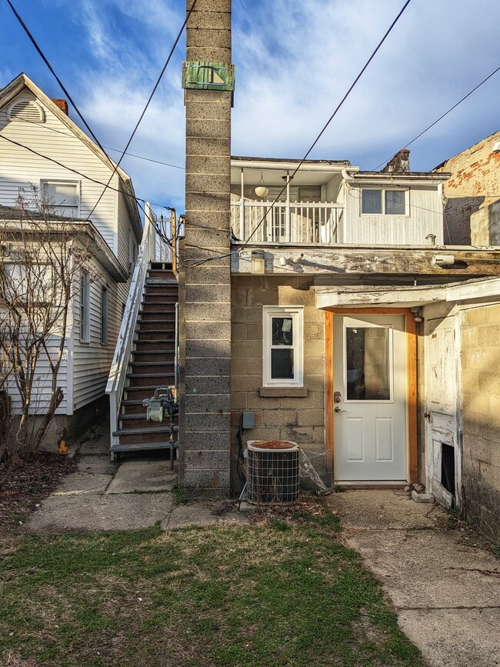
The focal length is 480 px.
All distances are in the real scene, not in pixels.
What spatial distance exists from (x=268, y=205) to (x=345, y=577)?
8.20 m

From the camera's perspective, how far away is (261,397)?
598cm

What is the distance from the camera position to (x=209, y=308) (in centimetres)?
568

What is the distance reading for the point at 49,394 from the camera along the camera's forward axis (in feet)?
27.6

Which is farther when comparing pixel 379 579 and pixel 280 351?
pixel 280 351

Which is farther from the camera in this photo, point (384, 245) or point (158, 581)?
point (384, 245)

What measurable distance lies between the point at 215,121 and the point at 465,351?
12.8 feet

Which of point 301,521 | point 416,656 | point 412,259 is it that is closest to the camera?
point 416,656

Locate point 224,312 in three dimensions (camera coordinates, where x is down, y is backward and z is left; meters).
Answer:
(-0.25, -5.68, 0.31)

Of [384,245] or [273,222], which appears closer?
[384,245]

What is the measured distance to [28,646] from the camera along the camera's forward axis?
2830 mm

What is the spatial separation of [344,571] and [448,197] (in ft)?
52.6

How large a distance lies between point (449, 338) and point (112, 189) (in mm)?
9630

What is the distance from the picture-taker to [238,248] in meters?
5.75

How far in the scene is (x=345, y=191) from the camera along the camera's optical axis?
45.4ft

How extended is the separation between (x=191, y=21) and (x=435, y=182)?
1063 centimetres

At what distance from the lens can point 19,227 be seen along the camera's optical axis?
25.7 ft

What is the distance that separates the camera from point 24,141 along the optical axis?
40.9ft

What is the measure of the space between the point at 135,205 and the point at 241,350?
1064 cm

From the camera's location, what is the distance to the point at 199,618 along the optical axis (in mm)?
3168

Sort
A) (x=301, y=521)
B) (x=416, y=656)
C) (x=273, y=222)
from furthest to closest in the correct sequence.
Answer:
1. (x=273, y=222)
2. (x=301, y=521)
3. (x=416, y=656)

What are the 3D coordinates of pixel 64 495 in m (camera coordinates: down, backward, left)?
(2.03, -5.97, 2.33)

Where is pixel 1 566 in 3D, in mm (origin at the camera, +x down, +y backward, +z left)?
(1904, -3889, 2033)
